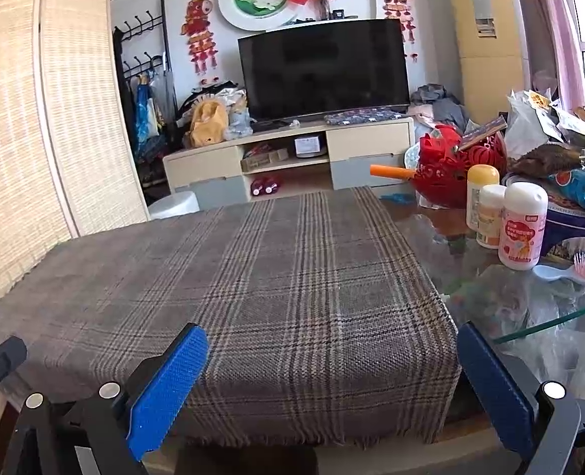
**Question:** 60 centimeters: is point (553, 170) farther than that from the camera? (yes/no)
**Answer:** No.

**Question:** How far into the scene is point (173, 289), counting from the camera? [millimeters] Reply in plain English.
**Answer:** From where the picture was taken, point (173, 289) is about 445 millimeters away.

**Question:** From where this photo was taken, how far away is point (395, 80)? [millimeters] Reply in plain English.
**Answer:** The z-distance from the camera to point (395, 80) is 1799 millimeters.

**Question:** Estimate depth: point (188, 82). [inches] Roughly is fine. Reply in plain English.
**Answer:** The estimated depth of point (188, 82) from the camera is 81 inches.

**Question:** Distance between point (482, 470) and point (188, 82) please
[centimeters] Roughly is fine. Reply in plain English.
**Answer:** Taking depth into account, point (482, 470) and point (188, 82) are 258 centimeters apart.

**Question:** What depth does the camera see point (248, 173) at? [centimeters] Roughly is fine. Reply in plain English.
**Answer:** In this image, the depth of point (248, 173) is roughly 178 centimeters.

